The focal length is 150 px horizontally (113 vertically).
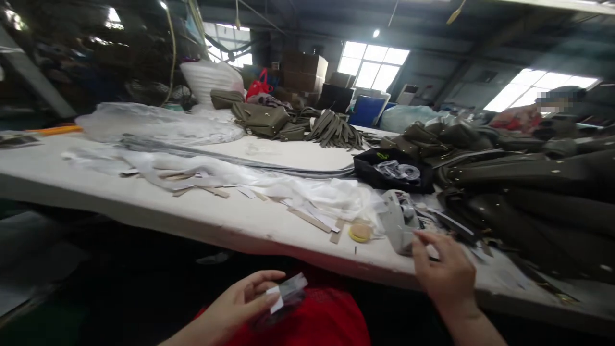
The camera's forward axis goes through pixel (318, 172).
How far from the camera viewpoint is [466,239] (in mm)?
451

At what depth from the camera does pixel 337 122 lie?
1049 millimetres

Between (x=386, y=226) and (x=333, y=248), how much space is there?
7.03 inches

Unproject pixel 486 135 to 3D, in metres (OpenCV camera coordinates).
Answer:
(0.941, -0.278, 0.842)

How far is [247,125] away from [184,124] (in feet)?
0.965

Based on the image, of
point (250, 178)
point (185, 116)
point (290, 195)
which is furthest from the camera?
point (185, 116)

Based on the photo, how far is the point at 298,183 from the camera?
1.741 feet

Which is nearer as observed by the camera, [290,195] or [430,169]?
[290,195]

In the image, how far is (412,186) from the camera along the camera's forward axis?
60.9 centimetres

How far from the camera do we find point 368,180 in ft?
2.024

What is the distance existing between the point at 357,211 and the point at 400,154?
53.2 cm

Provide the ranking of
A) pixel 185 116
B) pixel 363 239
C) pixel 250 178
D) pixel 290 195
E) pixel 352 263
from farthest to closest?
pixel 185 116
pixel 250 178
pixel 290 195
pixel 363 239
pixel 352 263

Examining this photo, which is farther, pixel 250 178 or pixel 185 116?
pixel 185 116

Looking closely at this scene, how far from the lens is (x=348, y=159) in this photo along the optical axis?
33.02 inches

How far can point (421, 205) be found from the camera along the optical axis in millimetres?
584

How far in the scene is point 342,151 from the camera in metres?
0.939

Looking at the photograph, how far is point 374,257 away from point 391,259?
1.69 inches

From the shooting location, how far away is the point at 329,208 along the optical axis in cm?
46.7

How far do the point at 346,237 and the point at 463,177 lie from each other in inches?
21.83

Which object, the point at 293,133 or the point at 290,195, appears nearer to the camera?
the point at 290,195

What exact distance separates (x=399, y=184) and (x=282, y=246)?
49.6cm

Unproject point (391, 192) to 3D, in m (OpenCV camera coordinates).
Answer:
(0.235, 0.085, 0.484)

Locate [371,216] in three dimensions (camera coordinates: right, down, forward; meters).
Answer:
(0.161, 0.175, 0.457)
